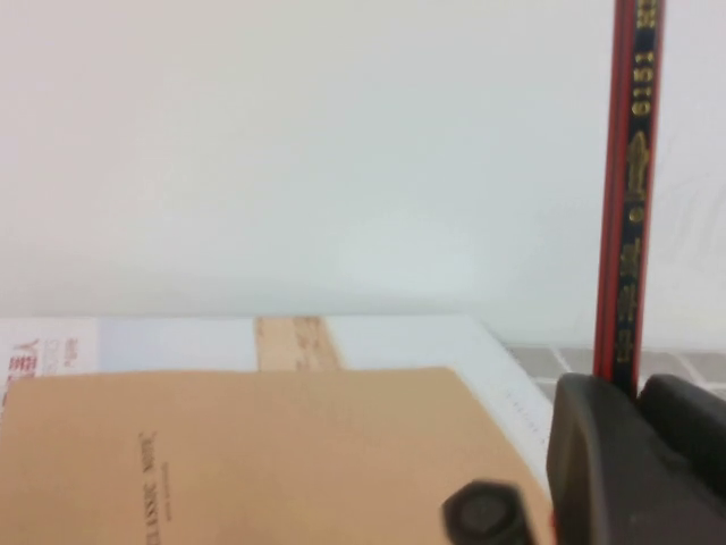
point (207, 169) compared to point (79, 500), nearer	Point (79, 500).
point (79, 500)–point (643, 484) distance	24.1 cm.
point (686, 233) camera distance	45.2 cm.
distance from camera to point (643, 484)	7.8 cm.
